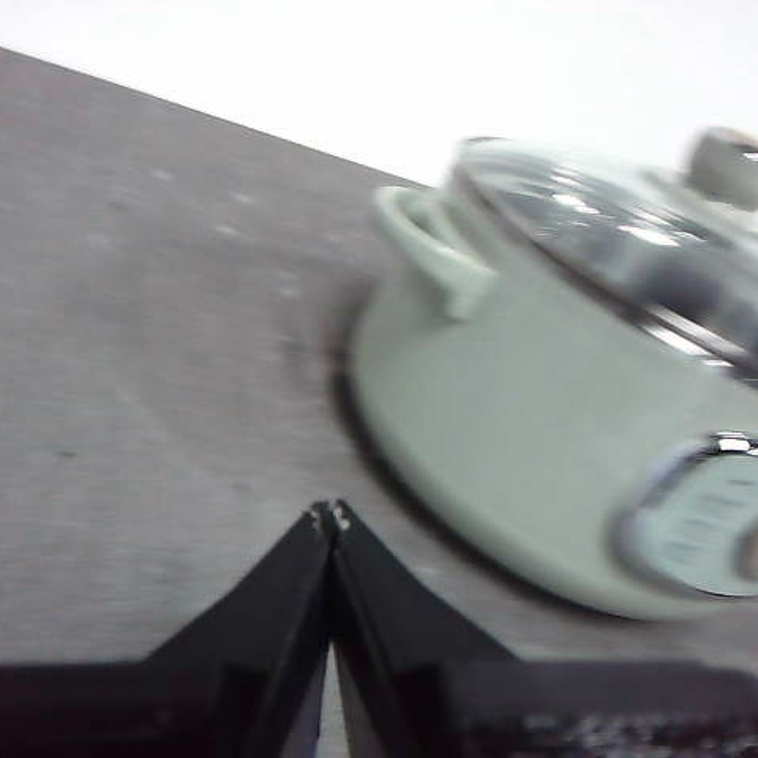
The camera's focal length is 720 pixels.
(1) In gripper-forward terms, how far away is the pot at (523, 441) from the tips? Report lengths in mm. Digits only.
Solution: 143
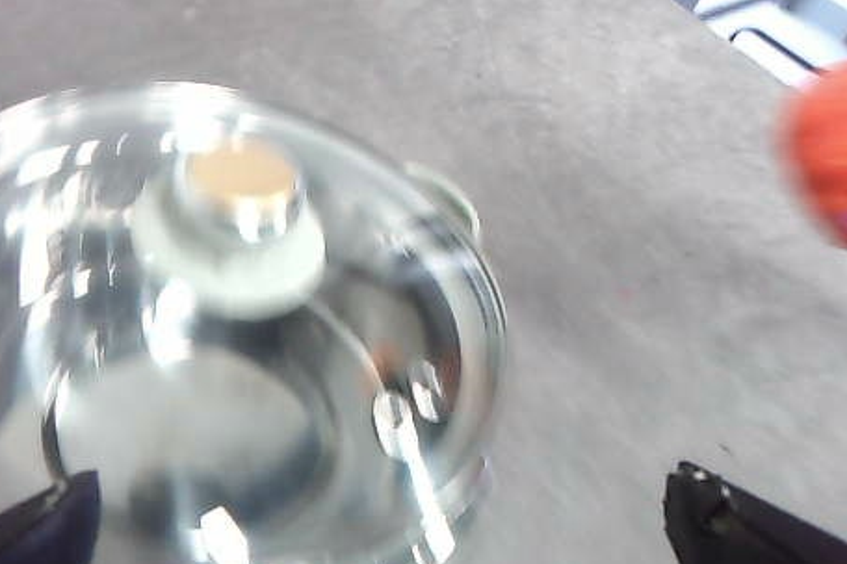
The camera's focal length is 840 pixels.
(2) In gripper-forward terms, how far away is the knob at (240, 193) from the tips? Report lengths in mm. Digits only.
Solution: 174
